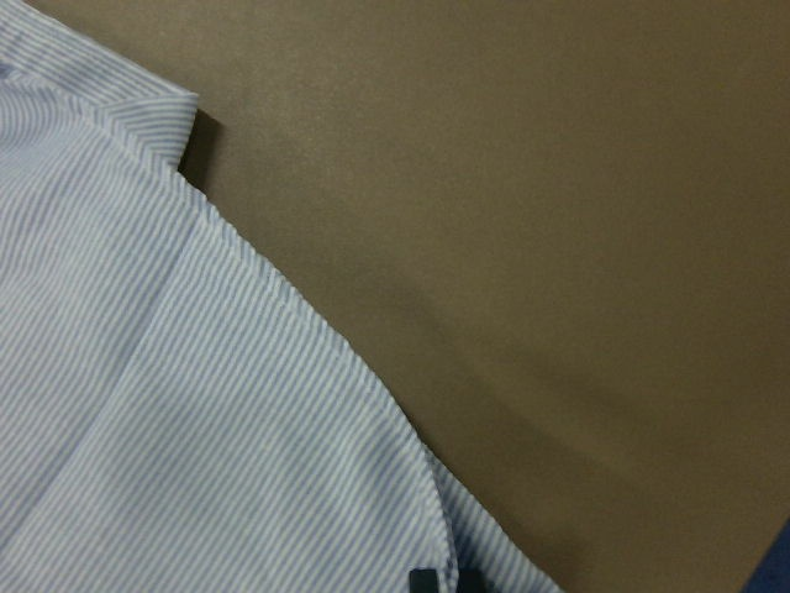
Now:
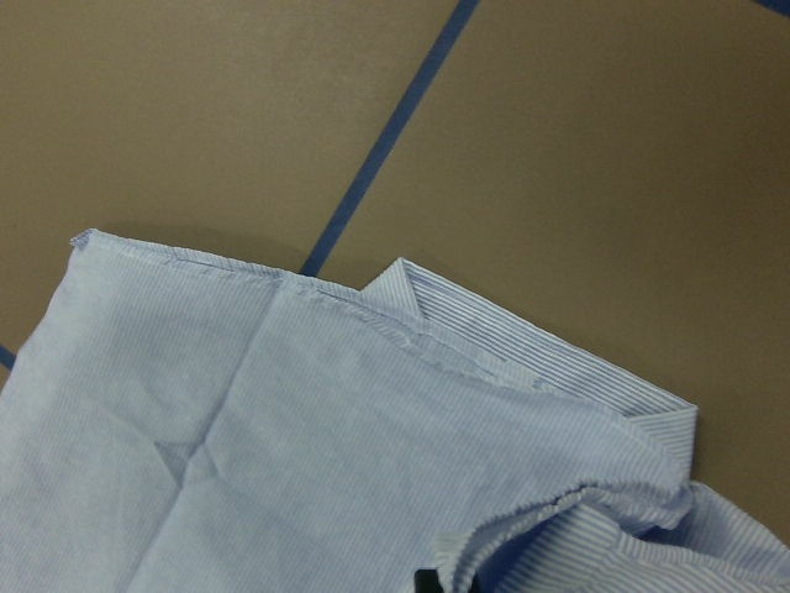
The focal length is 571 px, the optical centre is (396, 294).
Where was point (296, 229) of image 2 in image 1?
out of view
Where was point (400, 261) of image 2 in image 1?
out of view
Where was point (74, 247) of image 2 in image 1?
out of view
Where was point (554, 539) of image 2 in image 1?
out of view
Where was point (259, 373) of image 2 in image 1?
out of view
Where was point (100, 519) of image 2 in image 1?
out of view
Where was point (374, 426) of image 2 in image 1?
out of view
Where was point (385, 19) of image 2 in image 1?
out of view
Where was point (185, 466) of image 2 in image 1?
out of view
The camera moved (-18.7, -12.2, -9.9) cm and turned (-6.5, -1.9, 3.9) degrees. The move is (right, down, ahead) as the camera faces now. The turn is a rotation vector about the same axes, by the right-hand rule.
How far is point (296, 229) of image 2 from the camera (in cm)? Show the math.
In image 1: out of view, so can't triangulate
Estimated depth ≈ 32.5 cm
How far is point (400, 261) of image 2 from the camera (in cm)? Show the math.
In image 1: out of view, so can't triangulate
Estimated depth ≈ 30.8 cm
